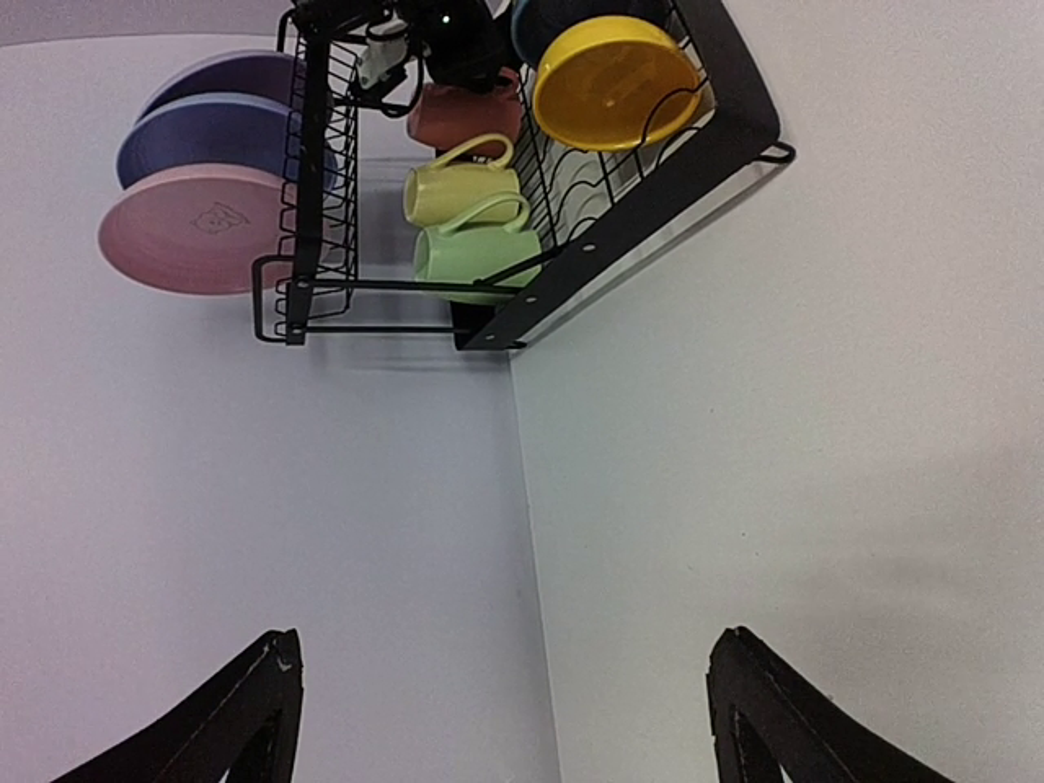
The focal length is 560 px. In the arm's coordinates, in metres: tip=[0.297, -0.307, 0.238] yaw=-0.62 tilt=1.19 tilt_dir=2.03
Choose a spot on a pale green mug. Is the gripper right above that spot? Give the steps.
Pale green mug: pixel (454, 252)
Where the gripper would land: (977, 499)
Offset right in the picture ≈ -0.361 m
Offset up in the picture ≈ 0.167 m
Picture right, in the arm's axes = (cos(yaw), sin(yaw)) = (cos(-0.62), sin(-0.62)) = (0.814, -0.581)
Picture up, in the arm's axes = (-sin(yaw), cos(yaw)) = (0.581, 0.814)
Move = offset right × picture right + offset up × picture up = -0.361 × (0.814, -0.581) + 0.167 × (0.581, 0.814) = (-0.197, 0.346) m
Goal = tip + move = (0.297, -0.307) + (-0.197, 0.346) = (0.100, 0.039) m
Distance to move = √((-0.197)² + 0.346²) = 0.398 m
Lined up (within 0.02 m)? 0.398 ≥ 0.02, so no
